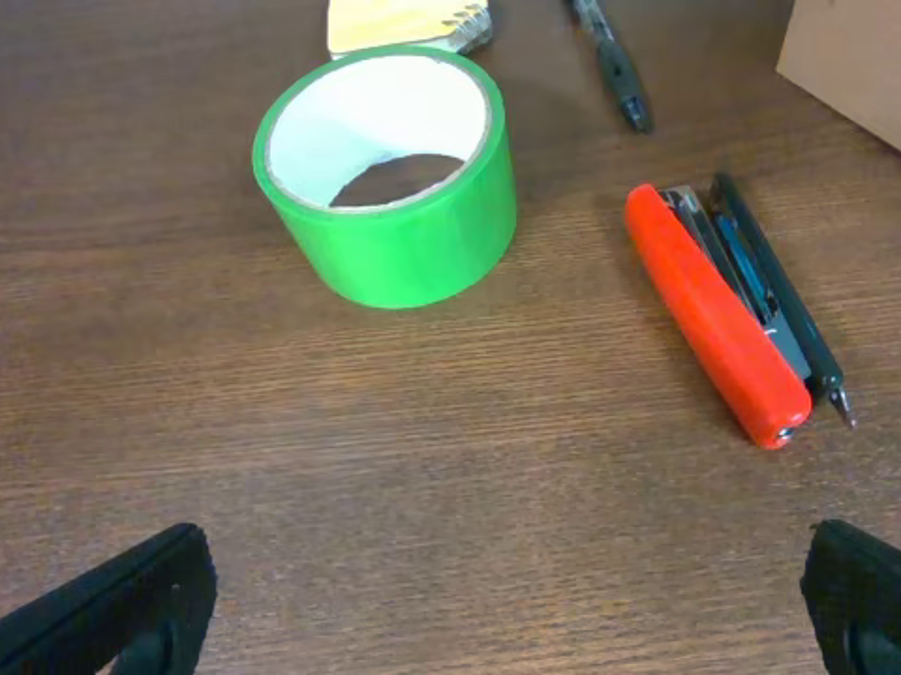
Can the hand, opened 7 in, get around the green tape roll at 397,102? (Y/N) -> Y
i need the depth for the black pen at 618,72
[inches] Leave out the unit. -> 11.0
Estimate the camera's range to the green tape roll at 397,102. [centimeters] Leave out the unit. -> 24.6
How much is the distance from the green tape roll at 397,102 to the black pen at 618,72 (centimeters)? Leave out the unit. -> 10.5
